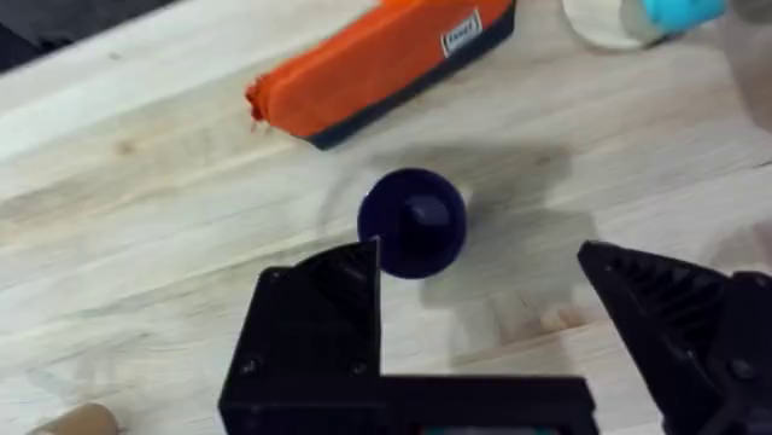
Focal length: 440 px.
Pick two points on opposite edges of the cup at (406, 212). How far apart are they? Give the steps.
True span ≈ 7.5 cm
Edge pixels: (382, 179), (447, 266)
Span in the image = √((447 − 382)² + (266 − 179)²) = 109 px
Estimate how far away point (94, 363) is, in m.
0.465
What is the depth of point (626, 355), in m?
0.373
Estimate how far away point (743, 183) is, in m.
0.359
